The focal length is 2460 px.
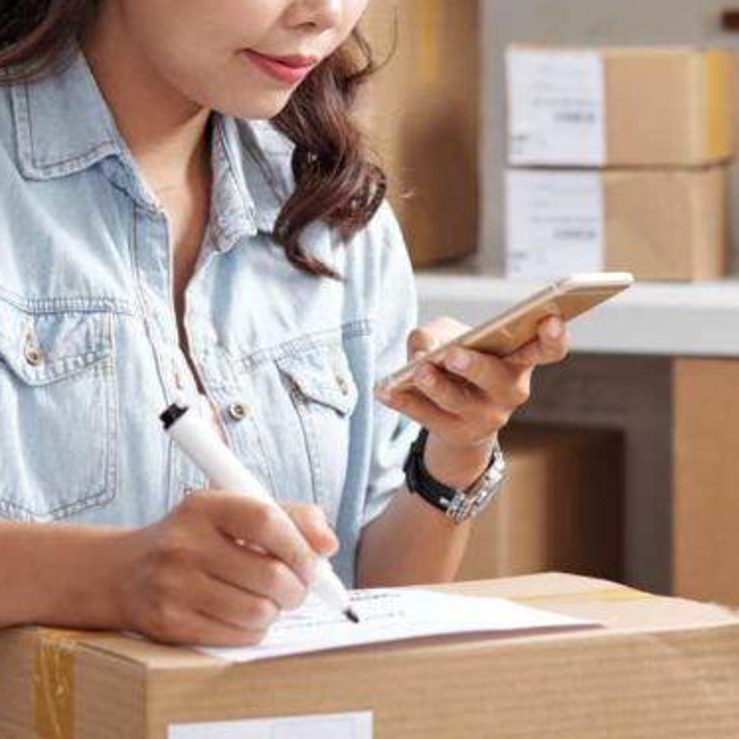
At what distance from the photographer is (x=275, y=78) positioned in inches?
48.4

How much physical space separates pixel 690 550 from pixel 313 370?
1003mm

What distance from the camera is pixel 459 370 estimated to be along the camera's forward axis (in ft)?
3.92

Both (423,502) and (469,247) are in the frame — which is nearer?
(423,502)

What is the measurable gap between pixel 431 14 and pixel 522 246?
0.82ft

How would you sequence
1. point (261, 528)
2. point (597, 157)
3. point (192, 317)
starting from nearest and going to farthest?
point (261, 528) < point (192, 317) < point (597, 157)

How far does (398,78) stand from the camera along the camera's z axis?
7.56ft

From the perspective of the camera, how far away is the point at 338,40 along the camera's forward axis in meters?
1.24

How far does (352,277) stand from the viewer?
137cm

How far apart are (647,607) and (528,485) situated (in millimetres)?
1352

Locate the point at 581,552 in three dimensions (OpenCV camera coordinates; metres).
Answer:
(0.22, 0.19, 2.52)

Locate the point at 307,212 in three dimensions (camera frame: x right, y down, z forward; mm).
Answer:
(-34, -85, 1334)

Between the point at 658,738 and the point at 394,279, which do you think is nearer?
the point at 658,738

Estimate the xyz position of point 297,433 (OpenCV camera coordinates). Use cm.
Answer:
(-4, 3, 130)

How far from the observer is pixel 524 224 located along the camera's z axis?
2.30 m

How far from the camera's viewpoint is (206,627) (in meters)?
0.92

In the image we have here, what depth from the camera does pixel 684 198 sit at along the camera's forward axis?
2.25m

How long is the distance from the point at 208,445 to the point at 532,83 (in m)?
1.35

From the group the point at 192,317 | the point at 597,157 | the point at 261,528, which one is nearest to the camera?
the point at 261,528

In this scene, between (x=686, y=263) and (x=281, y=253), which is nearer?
(x=281, y=253)

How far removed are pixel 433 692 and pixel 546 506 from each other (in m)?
1.49

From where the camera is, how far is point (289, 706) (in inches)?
35.7

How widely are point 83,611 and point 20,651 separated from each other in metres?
0.03
